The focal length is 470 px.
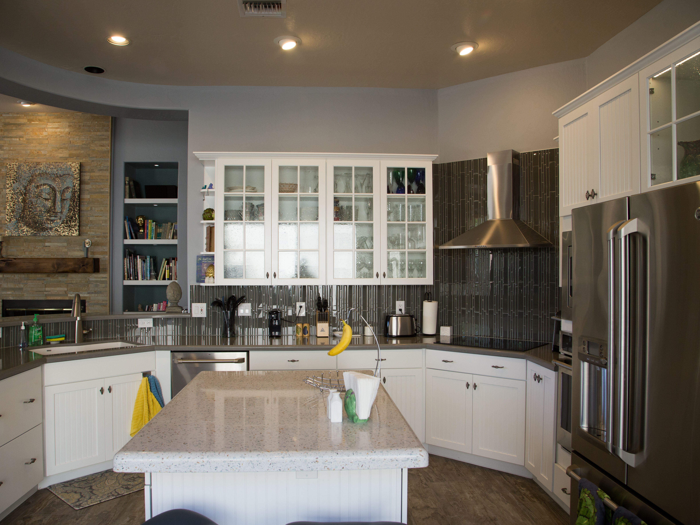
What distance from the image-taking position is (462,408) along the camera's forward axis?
346cm

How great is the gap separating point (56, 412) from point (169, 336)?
106cm

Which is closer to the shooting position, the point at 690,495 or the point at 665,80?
the point at 690,495

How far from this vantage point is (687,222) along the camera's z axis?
164cm

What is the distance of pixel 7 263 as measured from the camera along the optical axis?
17.9 ft

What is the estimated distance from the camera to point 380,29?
10.3ft

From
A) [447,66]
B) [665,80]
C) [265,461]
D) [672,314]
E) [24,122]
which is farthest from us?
[24,122]

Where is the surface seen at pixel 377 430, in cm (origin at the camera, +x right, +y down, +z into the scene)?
(10, 59, 164)

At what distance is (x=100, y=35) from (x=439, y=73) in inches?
101

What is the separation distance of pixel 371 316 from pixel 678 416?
2.73m

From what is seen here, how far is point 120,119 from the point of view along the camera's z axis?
5731 mm

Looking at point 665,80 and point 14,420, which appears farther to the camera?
point 14,420

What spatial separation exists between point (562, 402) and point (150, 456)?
7.40ft

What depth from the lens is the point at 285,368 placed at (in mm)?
3559

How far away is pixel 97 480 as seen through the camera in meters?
3.18

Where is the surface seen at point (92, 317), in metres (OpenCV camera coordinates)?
(-2.09, 0.45, 3.81)

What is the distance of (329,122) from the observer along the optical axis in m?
4.28

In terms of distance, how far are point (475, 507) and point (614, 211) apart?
6.39ft

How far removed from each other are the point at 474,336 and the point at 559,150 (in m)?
1.65

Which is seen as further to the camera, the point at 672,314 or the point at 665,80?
the point at 665,80

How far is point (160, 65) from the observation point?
3.72 m

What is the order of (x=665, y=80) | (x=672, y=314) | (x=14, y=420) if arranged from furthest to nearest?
(x=14, y=420)
(x=665, y=80)
(x=672, y=314)

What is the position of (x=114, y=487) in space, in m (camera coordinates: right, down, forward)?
(-1.54, 1.48, 3.08)
